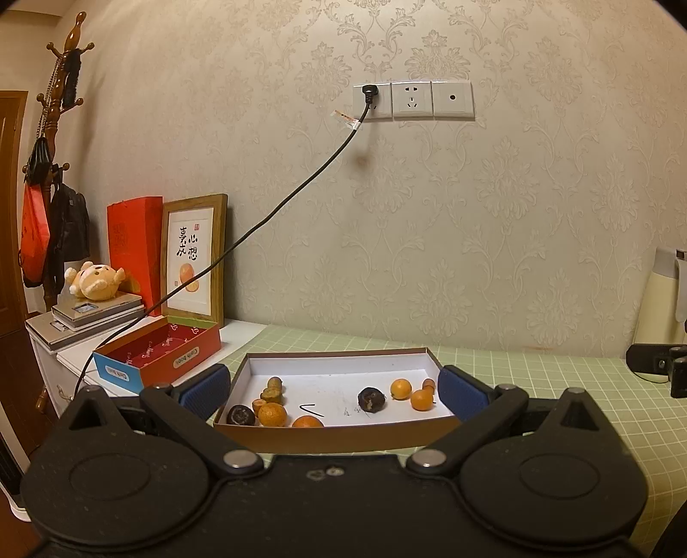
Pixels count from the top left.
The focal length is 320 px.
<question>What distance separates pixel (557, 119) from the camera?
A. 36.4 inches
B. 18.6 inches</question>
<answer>B</answer>
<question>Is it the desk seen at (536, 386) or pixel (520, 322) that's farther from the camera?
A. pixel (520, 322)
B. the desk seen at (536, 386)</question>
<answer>A</answer>
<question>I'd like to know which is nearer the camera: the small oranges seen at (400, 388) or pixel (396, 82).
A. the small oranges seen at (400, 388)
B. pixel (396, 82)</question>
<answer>A</answer>
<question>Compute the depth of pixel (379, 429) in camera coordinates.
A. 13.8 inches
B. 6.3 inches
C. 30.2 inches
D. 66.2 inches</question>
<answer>A</answer>
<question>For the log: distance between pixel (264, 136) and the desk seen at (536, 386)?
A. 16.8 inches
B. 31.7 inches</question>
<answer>B</answer>
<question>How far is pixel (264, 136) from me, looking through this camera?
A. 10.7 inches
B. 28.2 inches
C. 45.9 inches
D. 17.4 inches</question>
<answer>B</answer>
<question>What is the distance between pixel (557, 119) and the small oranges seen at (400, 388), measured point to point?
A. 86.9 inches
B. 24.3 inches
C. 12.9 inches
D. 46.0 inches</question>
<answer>B</answer>
